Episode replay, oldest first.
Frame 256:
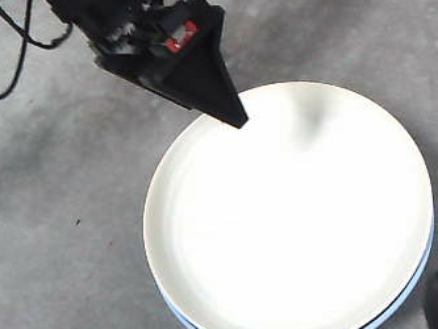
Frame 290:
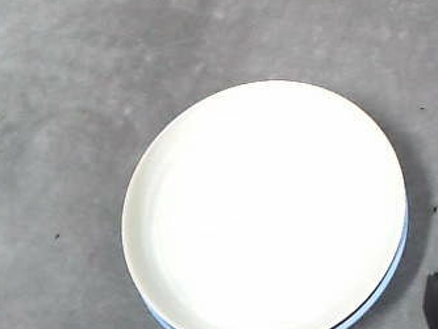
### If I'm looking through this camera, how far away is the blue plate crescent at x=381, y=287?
36.9cm

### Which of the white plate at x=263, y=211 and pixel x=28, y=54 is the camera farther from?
pixel x=28, y=54

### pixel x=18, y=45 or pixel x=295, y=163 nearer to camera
pixel x=295, y=163

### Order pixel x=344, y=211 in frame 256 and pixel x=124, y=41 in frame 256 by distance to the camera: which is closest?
pixel x=124, y=41 in frame 256

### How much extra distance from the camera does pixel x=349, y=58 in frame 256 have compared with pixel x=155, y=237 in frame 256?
6.9cm

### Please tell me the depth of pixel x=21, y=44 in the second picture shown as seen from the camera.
67.5cm

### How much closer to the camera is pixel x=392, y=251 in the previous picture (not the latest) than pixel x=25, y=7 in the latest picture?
32.1cm

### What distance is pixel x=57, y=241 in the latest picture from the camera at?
49.8cm

